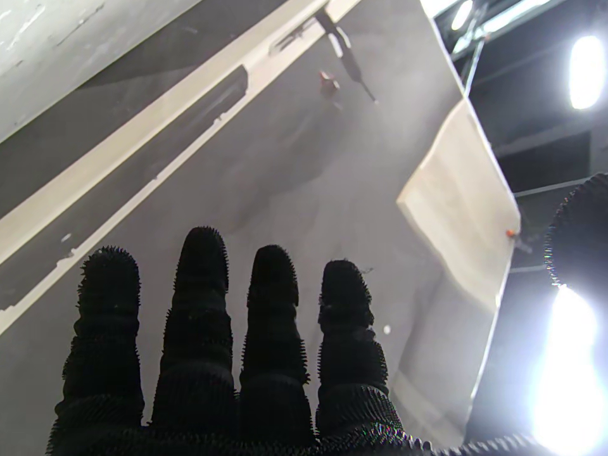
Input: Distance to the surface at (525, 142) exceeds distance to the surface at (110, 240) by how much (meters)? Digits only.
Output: 2.96
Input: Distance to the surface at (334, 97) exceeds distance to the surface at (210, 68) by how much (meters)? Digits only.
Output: 0.21
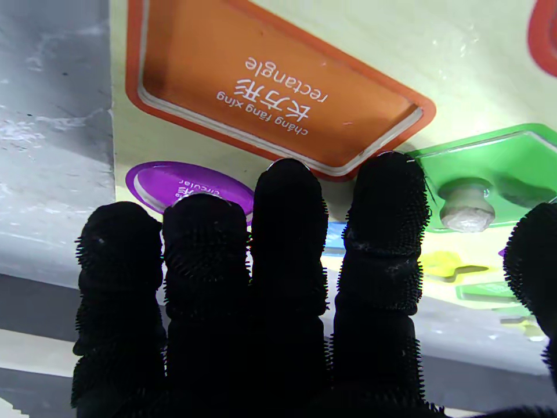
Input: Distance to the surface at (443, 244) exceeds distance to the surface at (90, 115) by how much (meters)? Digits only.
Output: 0.04
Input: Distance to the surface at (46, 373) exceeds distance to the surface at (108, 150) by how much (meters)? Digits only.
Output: 0.26
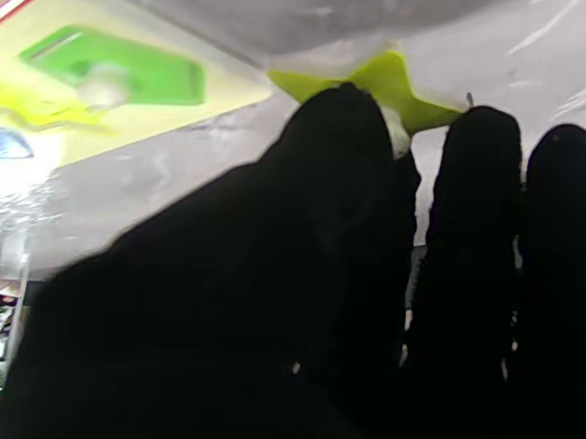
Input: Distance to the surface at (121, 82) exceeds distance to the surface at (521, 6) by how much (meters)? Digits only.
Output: 0.05
